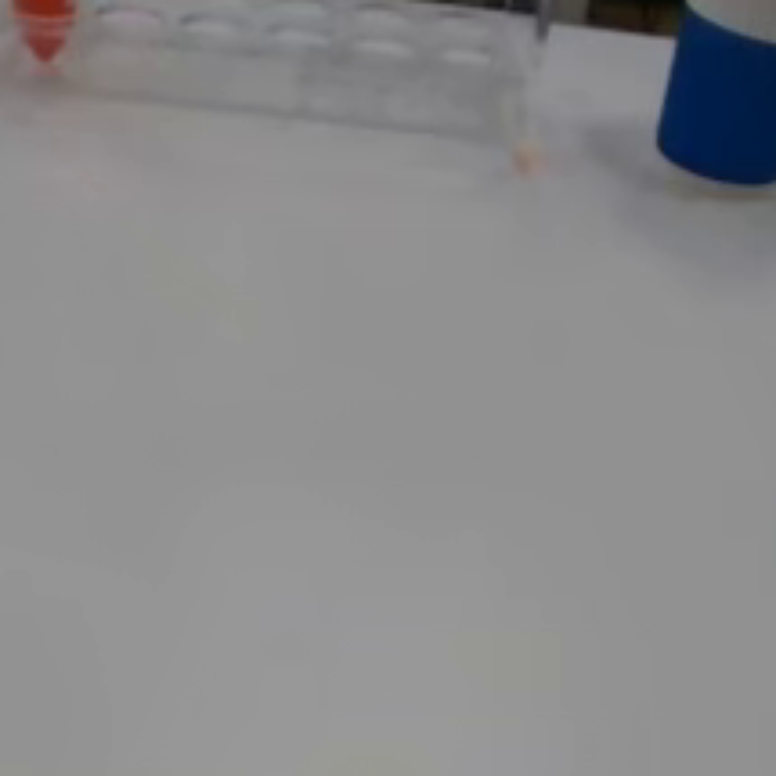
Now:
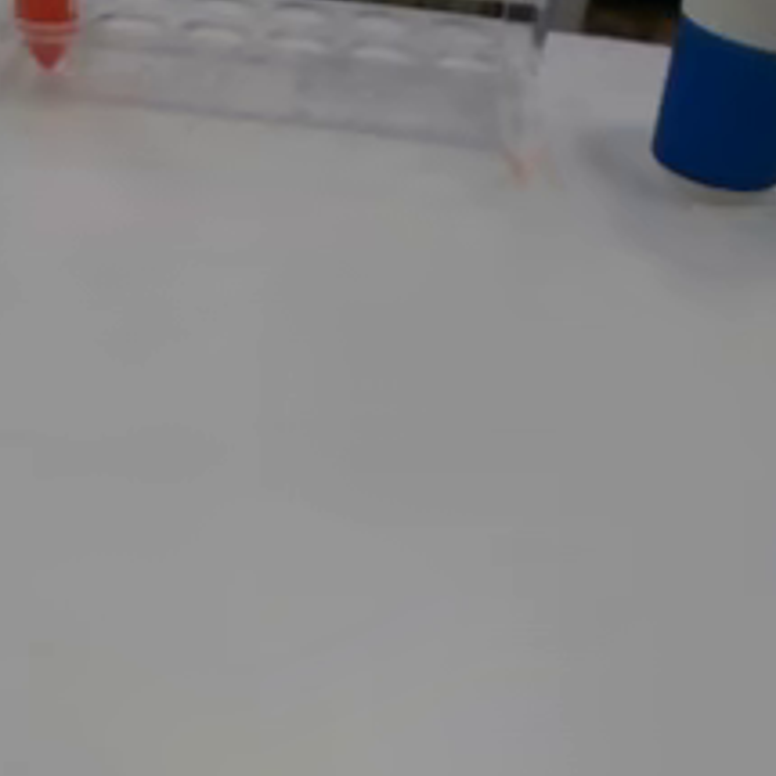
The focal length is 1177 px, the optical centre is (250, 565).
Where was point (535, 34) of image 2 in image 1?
[538, 26]
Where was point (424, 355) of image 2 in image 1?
[425, 352]
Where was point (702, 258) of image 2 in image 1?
[706, 252]
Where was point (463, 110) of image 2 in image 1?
[465, 103]
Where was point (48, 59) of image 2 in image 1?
[46, 53]
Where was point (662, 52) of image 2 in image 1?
[666, 44]
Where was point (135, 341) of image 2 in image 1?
[133, 337]
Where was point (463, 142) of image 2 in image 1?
[465, 135]
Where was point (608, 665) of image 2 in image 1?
[611, 667]
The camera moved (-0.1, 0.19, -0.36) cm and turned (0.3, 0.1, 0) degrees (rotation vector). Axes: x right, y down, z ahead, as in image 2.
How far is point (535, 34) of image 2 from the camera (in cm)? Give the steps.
In image 1: (538, 26)
Lens distortion: small
Without the rotation = (538, 26) rotated by (-0.3, -0.1, 0) degrees = (535, 34)
Disparity in x = 535 - 535 = 0 px, too small to triangulate
Estimated depth: about 49.2 cm
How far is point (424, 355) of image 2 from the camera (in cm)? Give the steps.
In image 1: (425, 352)
Lens distortion: small
Without the rotation = (425, 352) rotated by (-0.3, -0.1, 0) degrees = (423, 358)
Disparity in y = 358 - 355 = 3 px, too small to triangulate
Estimated depth: about 39.5 cm
